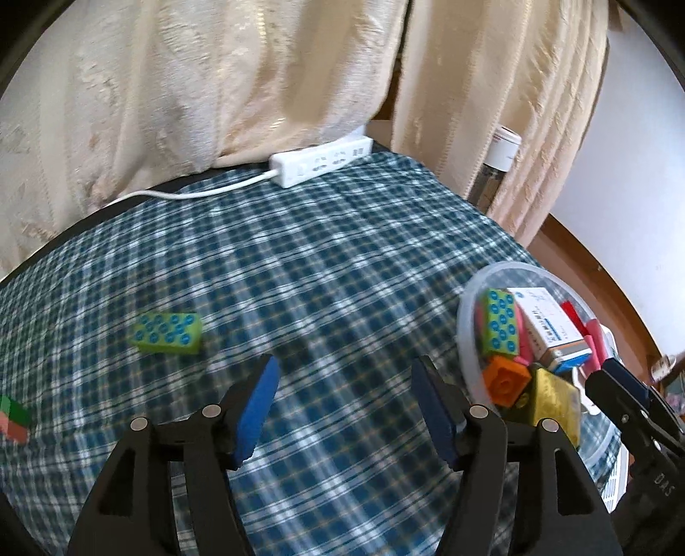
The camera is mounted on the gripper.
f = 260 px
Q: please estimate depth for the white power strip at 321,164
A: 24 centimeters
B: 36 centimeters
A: B
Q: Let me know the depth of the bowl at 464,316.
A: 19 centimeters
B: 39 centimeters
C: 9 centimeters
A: A
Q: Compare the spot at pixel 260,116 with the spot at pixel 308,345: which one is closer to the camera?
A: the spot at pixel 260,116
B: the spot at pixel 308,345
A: B
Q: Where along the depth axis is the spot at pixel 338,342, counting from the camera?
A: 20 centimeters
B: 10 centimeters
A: A
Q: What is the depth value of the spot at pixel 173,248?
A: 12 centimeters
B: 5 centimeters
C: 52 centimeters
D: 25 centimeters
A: D
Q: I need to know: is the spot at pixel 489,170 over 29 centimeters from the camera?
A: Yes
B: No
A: A
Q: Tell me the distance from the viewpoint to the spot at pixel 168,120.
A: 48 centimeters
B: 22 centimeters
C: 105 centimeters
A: B
